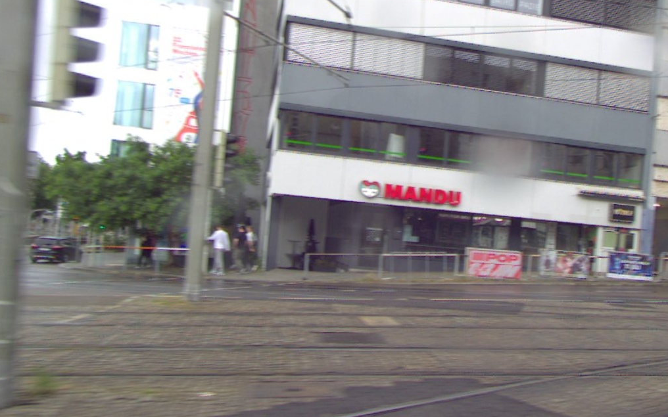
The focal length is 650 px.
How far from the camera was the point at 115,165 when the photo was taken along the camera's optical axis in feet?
93.1

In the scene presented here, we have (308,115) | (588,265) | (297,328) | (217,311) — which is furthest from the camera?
(308,115)

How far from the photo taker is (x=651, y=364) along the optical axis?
685 centimetres

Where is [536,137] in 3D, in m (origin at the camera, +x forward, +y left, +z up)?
(25.38, -8.08, 2.71)

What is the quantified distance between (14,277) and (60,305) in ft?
21.9

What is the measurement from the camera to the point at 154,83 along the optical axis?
3608cm

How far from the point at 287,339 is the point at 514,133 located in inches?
763

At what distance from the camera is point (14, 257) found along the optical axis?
5023 mm

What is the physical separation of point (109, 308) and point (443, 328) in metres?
5.45

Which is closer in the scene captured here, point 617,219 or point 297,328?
point 297,328

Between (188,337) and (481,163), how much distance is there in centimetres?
1886

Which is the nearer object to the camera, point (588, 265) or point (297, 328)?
point (297, 328)

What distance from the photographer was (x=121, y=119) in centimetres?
3590

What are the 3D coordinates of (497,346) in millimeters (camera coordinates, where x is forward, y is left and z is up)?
(7832, -2028, -1638)

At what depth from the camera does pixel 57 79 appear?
5015mm

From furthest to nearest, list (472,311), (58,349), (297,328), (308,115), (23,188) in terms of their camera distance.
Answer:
1. (308,115)
2. (472,311)
3. (297,328)
4. (58,349)
5. (23,188)

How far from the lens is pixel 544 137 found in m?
25.4

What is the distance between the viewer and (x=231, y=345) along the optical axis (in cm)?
771

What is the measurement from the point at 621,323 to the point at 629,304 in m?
3.00

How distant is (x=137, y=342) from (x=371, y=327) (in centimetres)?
315

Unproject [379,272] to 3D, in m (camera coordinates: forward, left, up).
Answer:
(21.86, -1.56, -2.09)

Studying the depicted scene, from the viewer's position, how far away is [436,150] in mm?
30126

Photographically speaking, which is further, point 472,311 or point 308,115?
point 308,115
